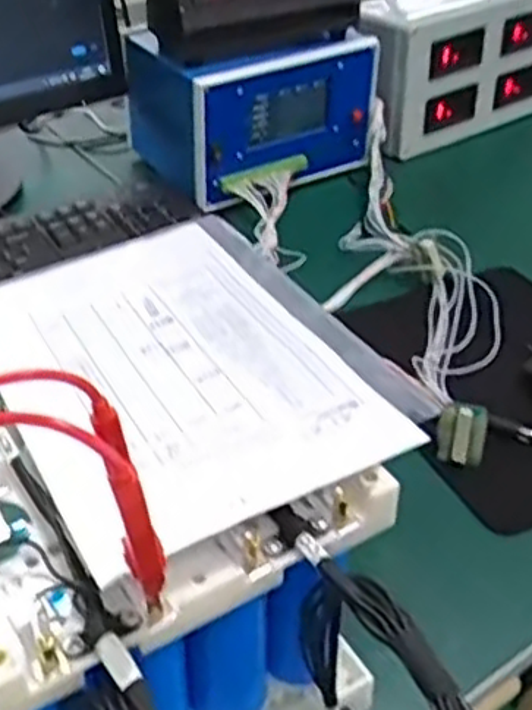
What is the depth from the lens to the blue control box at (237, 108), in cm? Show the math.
Edge pixels: (128, 119), (368, 119)
Physical size across the view: about 24.8 cm
Size in the image = 368 - 128 = 240 px
Focal length: about 850 px
Depth = focal length * physical size / size in the image = 850 * 24.8 / 240 = 87.8 cm
